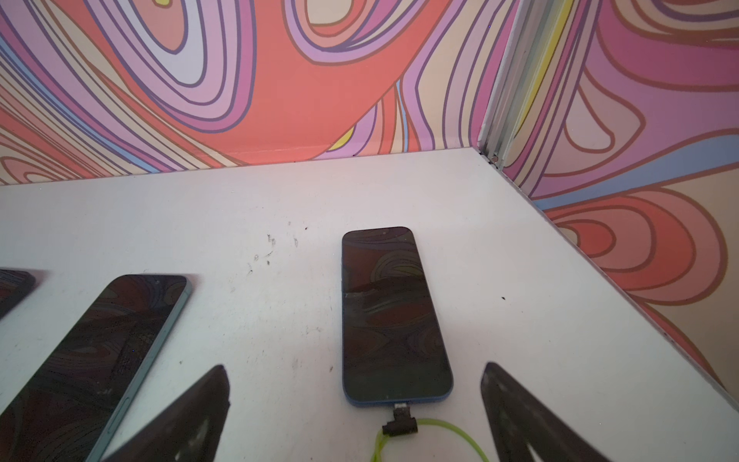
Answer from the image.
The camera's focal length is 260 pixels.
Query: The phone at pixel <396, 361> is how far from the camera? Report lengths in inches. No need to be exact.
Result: 7 inches
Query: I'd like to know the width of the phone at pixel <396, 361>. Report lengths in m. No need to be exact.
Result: 0.07 metres
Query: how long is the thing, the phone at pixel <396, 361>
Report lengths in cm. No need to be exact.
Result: 15 centimetres
